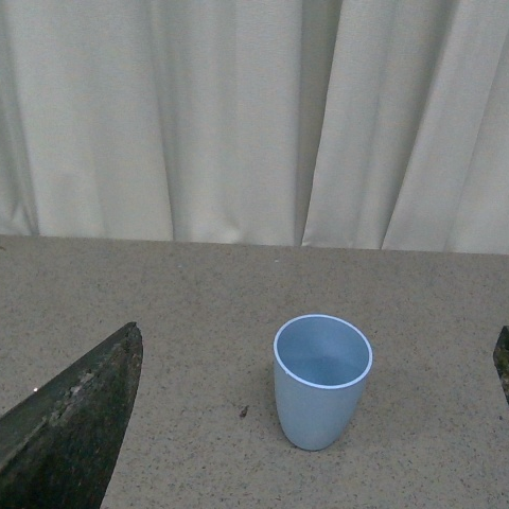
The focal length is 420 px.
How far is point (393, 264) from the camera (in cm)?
64.6
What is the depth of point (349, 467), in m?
0.366
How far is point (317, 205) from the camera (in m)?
0.630
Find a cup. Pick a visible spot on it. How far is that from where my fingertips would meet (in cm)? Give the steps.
Where the fingertips would meet: pixel (318, 337), depth ~ 10.2 cm
Cup: pixel (322, 352), depth ~ 38.9 cm
Forward = object depth - fingertip depth = 38.9 - 10.2 = 28.7 cm
Right of the fingertips ~ 3.3 cm
Down from the fingertips ~ 6.6 cm
Distance = sqrt(forward**2 + right**2 + down**2) = sqrt(28.7**2 + 3.3**2 + 6.6**2) = 29.6 cm
